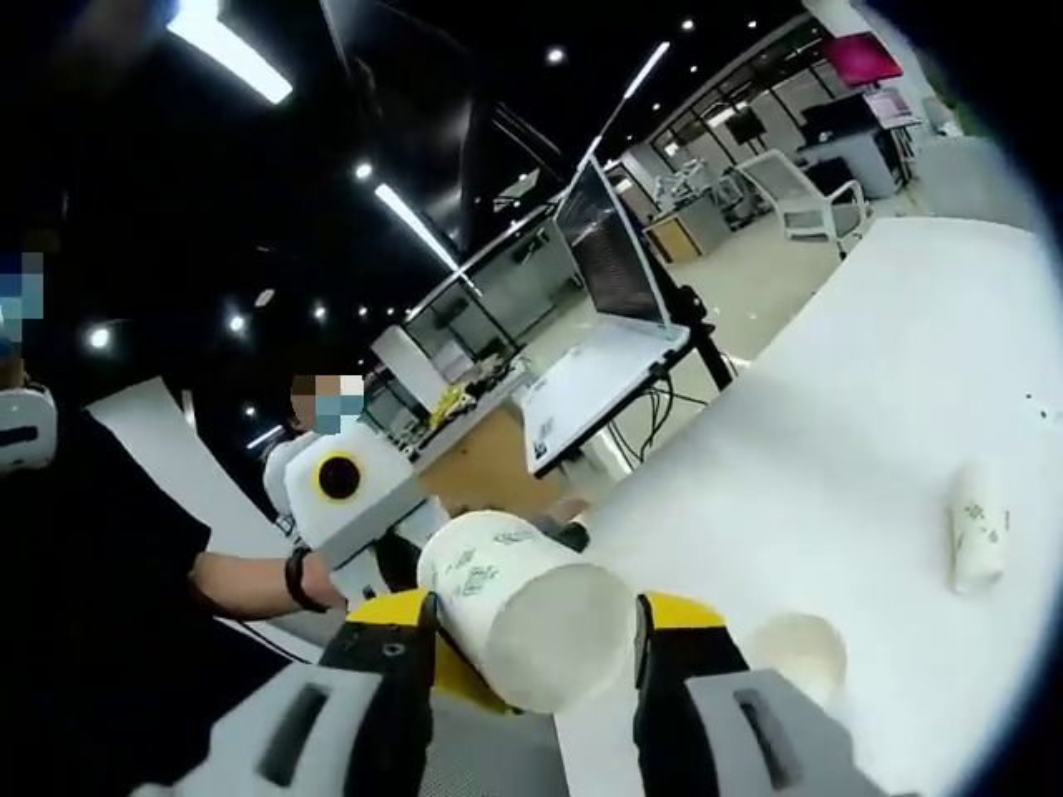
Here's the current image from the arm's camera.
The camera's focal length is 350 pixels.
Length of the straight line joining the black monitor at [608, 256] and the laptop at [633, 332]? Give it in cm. 12.6
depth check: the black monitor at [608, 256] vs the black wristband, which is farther black monitor
